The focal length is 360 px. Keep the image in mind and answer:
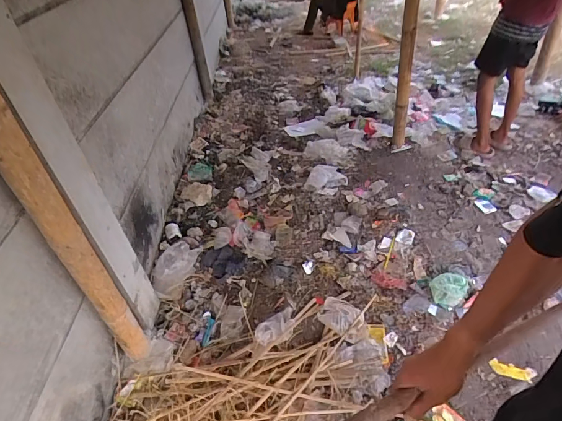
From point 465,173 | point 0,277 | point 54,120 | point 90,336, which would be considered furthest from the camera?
point 465,173

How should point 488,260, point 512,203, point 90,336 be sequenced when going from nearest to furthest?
point 90,336 → point 488,260 → point 512,203

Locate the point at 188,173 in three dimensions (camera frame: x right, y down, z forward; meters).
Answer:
(-0.602, -0.245, 2.332)

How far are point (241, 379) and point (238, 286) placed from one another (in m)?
0.470

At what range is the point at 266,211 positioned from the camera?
2074 mm

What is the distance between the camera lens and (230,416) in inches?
50.89

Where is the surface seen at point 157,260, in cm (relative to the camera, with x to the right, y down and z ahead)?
(-62.2, 25.4, 180.5)

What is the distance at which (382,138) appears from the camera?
2.545 meters

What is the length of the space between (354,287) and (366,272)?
111 mm

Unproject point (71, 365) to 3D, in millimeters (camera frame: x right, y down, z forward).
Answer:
(-683, 506, 1167)

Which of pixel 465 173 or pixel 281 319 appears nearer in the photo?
pixel 281 319

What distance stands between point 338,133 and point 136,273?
170.5 cm

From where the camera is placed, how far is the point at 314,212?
203.8cm

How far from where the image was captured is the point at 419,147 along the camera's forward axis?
246.0 cm

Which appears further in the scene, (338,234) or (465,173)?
(465,173)

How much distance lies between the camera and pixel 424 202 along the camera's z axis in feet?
6.653

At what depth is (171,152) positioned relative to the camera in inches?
87.02

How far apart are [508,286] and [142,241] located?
1.574 metres

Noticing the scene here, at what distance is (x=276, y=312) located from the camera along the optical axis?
5.235 feet

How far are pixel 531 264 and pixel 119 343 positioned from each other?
1479 millimetres

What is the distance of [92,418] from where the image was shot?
125.4 cm

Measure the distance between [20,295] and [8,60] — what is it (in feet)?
1.999

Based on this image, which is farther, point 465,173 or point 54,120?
point 465,173
